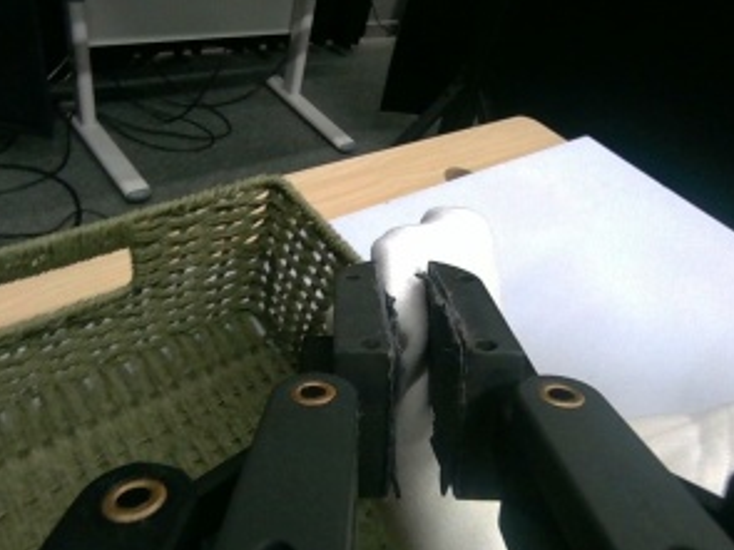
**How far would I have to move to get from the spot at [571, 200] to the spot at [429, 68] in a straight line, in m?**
1.33 m.

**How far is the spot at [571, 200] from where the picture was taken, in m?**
0.63 m.

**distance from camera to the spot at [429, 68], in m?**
1.81 m.

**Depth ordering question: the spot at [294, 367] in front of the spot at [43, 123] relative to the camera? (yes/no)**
Yes.

